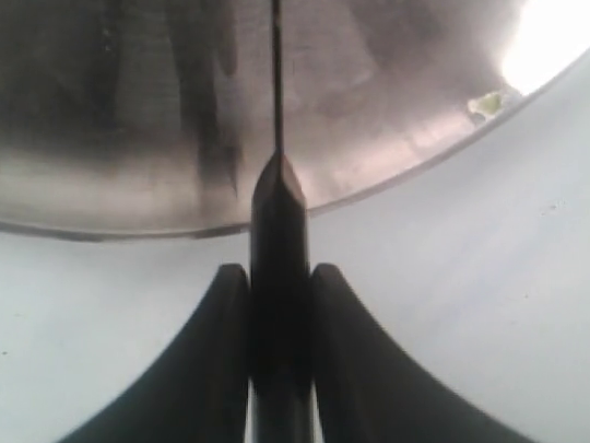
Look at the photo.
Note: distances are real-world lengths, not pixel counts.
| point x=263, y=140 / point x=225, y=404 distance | 9.6 cm |
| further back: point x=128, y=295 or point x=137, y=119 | Point x=128, y=295 |
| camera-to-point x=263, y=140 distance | 15.8 cm |
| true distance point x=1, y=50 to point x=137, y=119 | 3.6 cm |
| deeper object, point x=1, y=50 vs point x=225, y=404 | Point x=1, y=50 |
